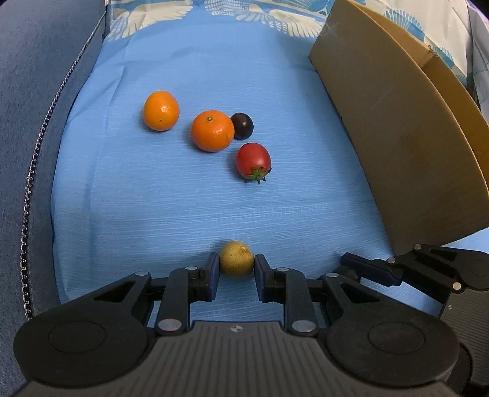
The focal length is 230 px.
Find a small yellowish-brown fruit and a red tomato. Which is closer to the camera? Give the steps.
Small yellowish-brown fruit: at (236, 263), depth ≈ 14.7 cm
Red tomato: at (253, 162), depth ≈ 19.1 cm
Depths: 14.7 < 19.1
Closer: small yellowish-brown fruit
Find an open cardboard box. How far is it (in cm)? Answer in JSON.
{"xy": [397, 128], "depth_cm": 18.1}
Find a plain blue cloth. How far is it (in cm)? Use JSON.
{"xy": [189, 214], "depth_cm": 18.5}
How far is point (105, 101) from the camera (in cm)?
20.9
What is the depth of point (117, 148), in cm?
19.4
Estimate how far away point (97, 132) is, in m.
0.193
